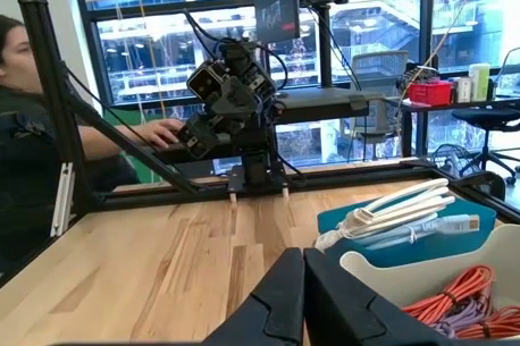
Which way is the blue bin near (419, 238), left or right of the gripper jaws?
Should be right.
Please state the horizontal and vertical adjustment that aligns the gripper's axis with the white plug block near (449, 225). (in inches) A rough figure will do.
Shift 7 in to the right and 4 in down.
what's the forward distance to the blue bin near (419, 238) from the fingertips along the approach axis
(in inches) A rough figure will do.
That'd be 9 in.
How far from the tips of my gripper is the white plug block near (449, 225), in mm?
Looks like 309 mm.
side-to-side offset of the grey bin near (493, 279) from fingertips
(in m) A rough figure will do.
0.20 m to the right or so.
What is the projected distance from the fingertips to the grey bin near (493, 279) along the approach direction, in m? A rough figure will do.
The grey bin near (493, 279): 0.21 m.
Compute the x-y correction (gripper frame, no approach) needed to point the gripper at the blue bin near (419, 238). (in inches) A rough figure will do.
The sideways and vertical offset from the gripper's axis to the blue bin near (419, 238) is 5 in to the right and 4 in down.
